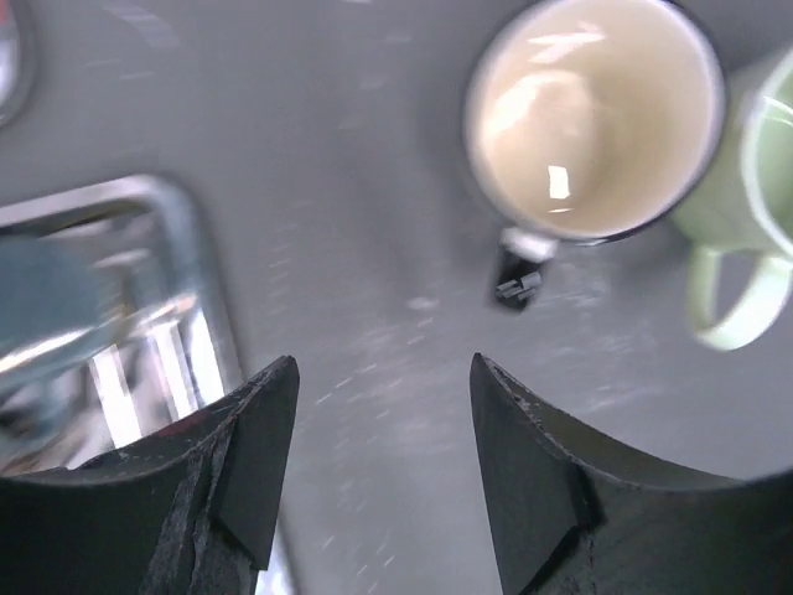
If crop_x is updated from the pale green cup's center x to the cream mug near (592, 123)'s center x, does the crop move toward the left or right?
Answer: left
Is the pale green cup closest to the right or left edge of the photo?
Answer: right
With the camera held level facing south, which way from centre lies the cream mug, west or east?
Answer: west
